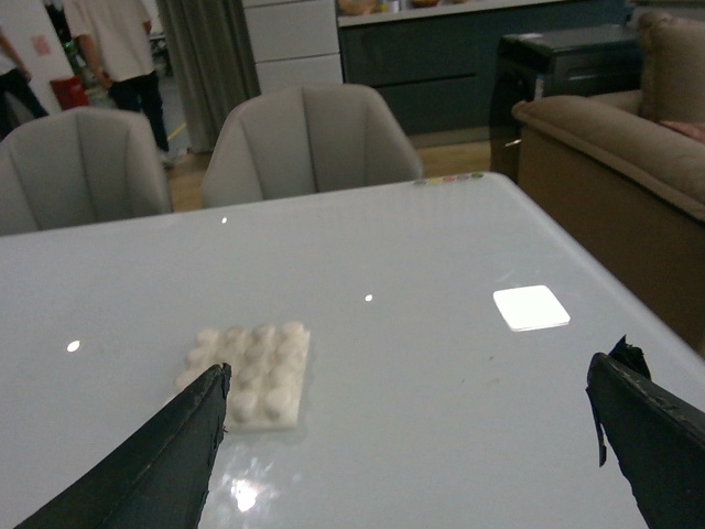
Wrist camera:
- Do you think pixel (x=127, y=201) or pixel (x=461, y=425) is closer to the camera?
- Pixel (x=461, y=425).
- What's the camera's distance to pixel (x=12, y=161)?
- 101.5 cm.
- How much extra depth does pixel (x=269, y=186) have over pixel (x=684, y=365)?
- 58.9 cm.
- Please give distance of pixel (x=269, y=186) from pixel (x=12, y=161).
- 60.6 cm.
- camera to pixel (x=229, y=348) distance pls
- 49.8 cm.
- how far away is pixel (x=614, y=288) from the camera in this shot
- 52.9 cm.
